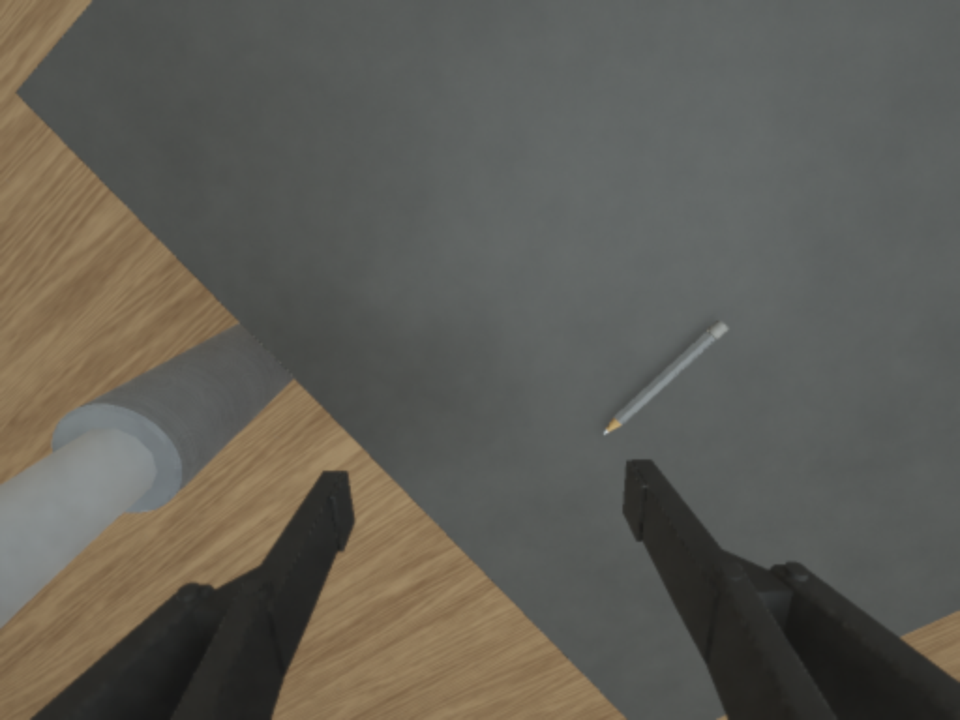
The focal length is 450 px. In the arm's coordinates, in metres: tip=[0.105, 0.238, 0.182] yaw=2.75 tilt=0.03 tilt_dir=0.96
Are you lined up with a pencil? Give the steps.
Pencil: pixel (668, 374)
Spot straight below the gripper: (483, 348)
Gap right in the picture ≈ 0.125 m
Gap up in the picture ≈ -0.020 m
Picture right, in the arm's axes = (cos(yaw), sin(yaw)) = (cos(2.75), sin(2.75)) = (-0.924, 0.382)
Picture up, in the arm's axes = (-sin(yaw), cos(yaw)) = (-0.382, -0.924)
Move = gap right · picture right + gap up · picture up = 0.125 · (-0.924, 0.382) + (-0.020) · (-0.382, -0.924) = (-0.108, 0.066) m
Target = tip + move = (0.105, 0.238) + (-0.108, 0.066) = (-0.003, 0.304) m
Distance to move = √((-0.108)² + 0.066²) = 0.127 m
Lined up (within 0.02 m)? 0.127 ≥ 0.02, so no
